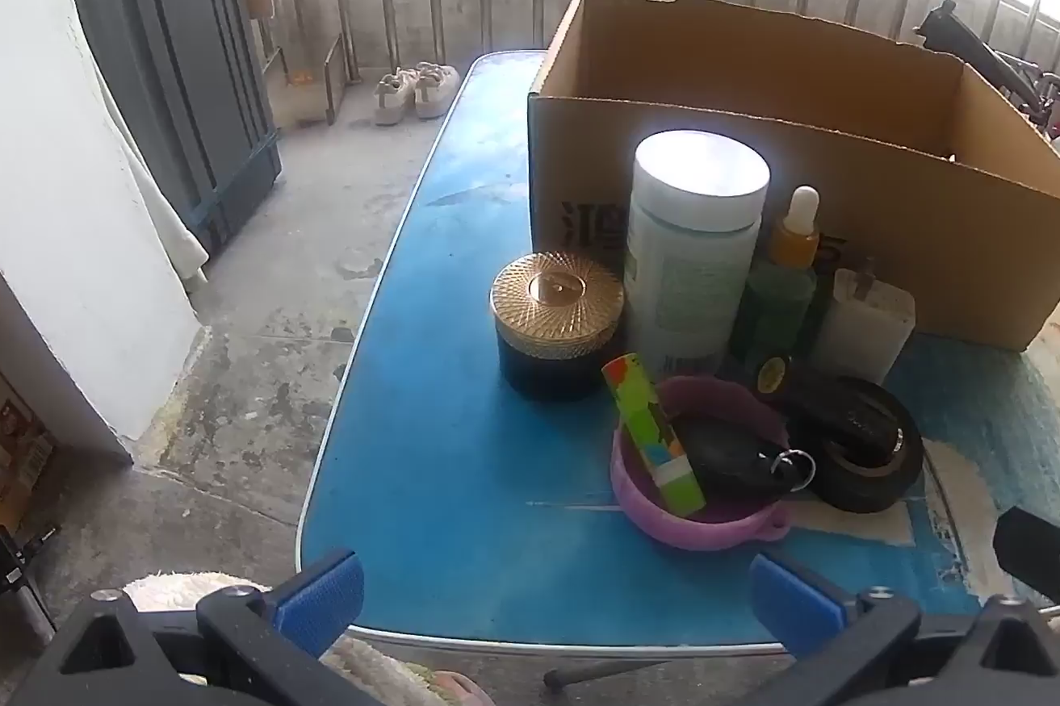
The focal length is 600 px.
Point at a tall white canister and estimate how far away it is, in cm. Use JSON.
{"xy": [697, 185], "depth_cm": 18.8}
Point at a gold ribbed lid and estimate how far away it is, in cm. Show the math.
Location: (558, 306)
Endpoints: (491, 305), (622, 305)
Apparent size = 622 - 491 = 131 px
Actual size: about 5.3 cm
Depth = focal length * actual size / apparent size = 600 * 5.3 / 131 = 24.3 cm
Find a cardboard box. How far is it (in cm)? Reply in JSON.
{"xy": [935, 181], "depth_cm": 20.8}
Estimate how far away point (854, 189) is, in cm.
22.2
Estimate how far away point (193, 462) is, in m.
0.754
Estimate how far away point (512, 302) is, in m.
0.238
